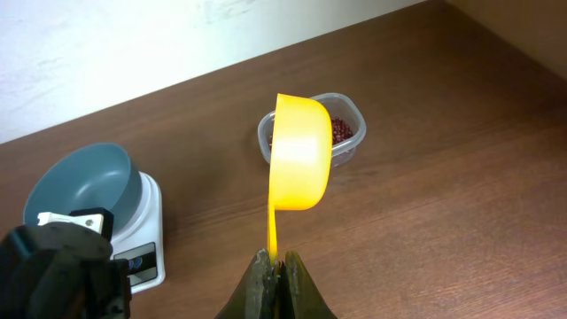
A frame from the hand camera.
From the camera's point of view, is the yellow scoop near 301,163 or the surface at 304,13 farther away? the surface at 304,13
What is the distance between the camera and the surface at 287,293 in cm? approx. 6.8cm
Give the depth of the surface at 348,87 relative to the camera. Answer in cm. approx. 59.2cm
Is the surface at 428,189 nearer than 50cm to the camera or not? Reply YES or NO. YES
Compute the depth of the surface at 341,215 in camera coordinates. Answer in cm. approx. 43.0cm
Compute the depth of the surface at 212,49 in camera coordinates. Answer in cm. approx. 67.5cm
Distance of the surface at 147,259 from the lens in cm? approx. 42.7cm
